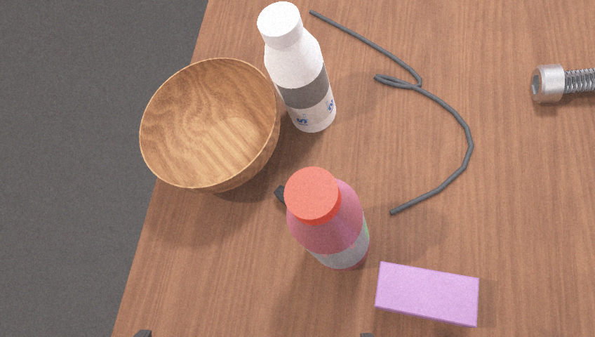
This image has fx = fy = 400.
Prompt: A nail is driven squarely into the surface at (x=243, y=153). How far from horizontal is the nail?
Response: 90 degrees

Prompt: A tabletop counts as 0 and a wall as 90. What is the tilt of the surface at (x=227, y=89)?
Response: 55 degrees

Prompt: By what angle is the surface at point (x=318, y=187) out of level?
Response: 0 degrees

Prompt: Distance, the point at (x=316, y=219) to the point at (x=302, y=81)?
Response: 5.2 inches

